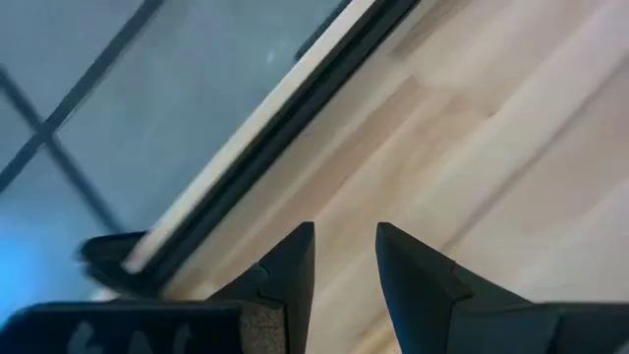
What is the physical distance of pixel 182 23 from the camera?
1336 mm

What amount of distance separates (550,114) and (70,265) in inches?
70.90

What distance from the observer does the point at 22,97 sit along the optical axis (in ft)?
4.996

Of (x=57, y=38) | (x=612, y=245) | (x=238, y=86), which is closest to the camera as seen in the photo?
(x=612, y=245)

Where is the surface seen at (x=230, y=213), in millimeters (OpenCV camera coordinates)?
(-74, 28, 269)

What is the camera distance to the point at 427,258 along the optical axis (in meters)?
0.077

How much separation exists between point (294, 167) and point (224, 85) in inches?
44.94

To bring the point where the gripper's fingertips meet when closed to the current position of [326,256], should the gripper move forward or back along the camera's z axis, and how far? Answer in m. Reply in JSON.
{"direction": "forward", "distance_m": 0.140}

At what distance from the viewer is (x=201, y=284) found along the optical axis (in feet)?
0.893

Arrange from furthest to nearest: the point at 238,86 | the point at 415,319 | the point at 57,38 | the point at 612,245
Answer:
1. the point at 57,38
2. the point at 238,86
3. the point at 612,245
4. the point at 415,319

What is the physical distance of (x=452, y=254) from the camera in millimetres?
230

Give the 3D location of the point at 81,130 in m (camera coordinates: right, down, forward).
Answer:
(-1.084, -0.230, 1.444)

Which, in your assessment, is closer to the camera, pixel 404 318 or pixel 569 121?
pixel 404 318

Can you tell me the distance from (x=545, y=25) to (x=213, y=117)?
1.217 meters

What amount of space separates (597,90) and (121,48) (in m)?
1.685

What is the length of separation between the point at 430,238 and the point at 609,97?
15.2 cm

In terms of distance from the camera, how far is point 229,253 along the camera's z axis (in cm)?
26.8

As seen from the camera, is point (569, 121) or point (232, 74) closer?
point (569, 121)

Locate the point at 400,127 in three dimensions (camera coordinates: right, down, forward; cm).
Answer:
(6.3, -4.0, 24.2)

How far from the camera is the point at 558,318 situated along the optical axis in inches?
1.40

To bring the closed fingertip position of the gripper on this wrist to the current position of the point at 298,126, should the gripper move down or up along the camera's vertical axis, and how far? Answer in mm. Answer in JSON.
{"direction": "up", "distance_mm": 62}

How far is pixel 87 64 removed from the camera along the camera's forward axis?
4.744 feet

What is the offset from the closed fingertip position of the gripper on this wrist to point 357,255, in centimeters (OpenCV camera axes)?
(2.1, 3.8, 13.5)

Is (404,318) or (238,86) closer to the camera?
(404,318)

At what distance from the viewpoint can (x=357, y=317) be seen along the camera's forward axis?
0.243m

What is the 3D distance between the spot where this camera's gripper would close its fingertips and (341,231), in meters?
0.141

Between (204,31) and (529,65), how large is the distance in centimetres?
135.6
